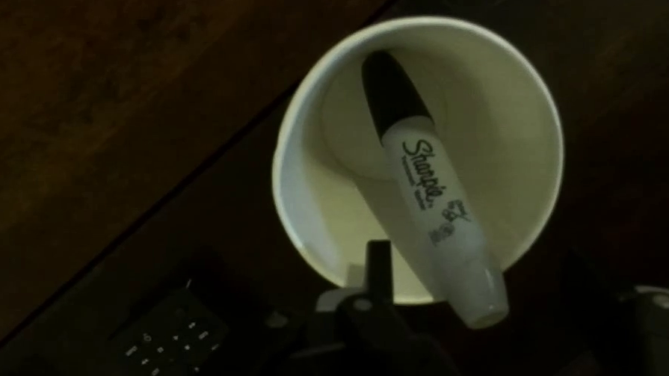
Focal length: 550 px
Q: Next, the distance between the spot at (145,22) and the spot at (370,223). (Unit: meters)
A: 0.142 meters
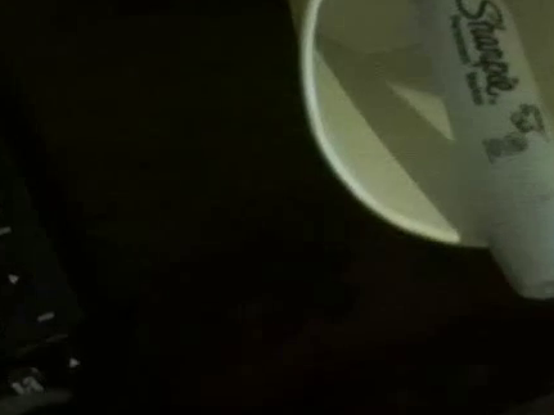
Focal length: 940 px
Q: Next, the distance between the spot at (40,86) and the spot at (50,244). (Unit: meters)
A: 0.050 meters
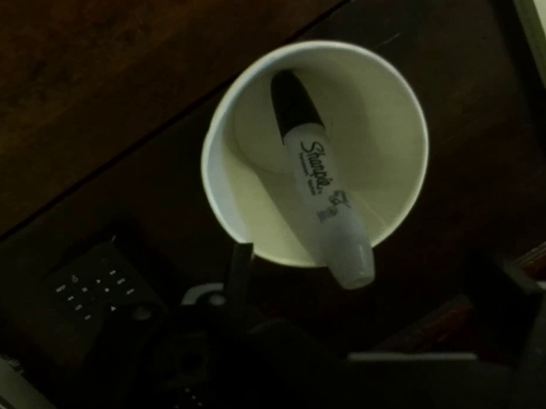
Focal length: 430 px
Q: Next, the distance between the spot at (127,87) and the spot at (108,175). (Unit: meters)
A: 0.055 meters
